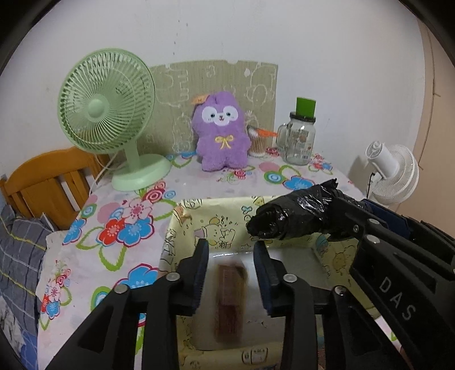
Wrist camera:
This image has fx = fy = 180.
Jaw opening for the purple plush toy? Roughly 4.6 inches
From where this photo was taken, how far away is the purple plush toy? Roughly 15.4 inches
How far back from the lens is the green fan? Roughly 8.0 inches
